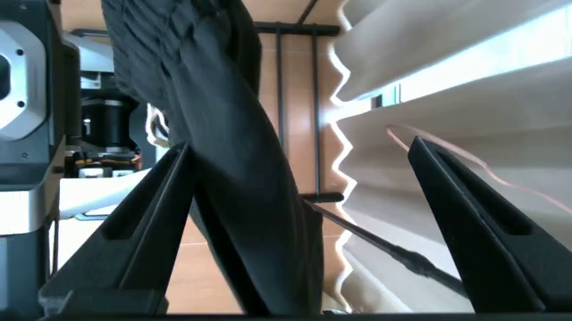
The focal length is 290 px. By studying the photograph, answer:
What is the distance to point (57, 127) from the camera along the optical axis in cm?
38.2

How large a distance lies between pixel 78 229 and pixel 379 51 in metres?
1.272

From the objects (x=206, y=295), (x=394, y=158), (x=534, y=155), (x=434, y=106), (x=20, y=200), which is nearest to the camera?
(x=20, y=200)

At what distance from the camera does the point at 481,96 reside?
60.4 centimetres

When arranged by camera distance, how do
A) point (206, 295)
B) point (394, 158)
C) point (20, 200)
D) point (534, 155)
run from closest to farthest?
point (20, 200)
point (534, 155)
point (394, 158)
point (206, 295)

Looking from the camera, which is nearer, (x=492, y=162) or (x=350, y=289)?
(x=492, y=162)

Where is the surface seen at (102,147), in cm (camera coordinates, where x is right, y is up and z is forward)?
(-58.2, 4.2, 91.8)

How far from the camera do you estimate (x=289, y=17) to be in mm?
1205

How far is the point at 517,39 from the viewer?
0.512 metres

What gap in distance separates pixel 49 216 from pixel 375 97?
103.4cm

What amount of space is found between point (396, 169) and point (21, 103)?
947 millimetres

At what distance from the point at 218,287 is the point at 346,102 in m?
0.990

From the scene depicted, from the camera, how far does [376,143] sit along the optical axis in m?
1.099

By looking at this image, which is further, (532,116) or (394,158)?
(394,158)

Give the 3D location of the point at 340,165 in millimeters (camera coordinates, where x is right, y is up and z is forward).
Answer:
(252, -21, 1275)

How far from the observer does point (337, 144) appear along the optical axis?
1.271 meters

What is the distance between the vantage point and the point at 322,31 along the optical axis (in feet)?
4.034

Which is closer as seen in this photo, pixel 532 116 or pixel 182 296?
pixel 532 116

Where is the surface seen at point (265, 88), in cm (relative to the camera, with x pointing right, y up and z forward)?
(-7.5, 30.3, 121.2)

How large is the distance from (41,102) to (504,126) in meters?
0.757

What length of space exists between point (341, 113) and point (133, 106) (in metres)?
0.817

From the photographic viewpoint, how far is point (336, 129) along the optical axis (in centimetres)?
126.5

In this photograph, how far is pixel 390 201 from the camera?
991 mm
